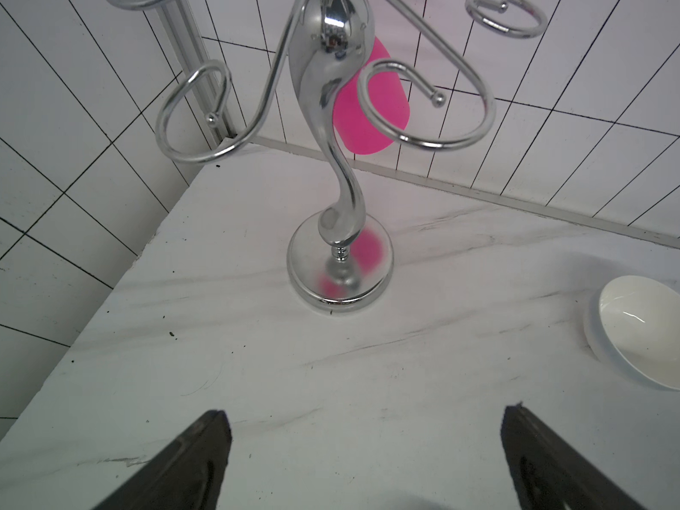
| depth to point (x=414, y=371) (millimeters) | 332 |
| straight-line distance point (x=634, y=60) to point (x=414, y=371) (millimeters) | 401 |
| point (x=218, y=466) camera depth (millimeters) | 93 |
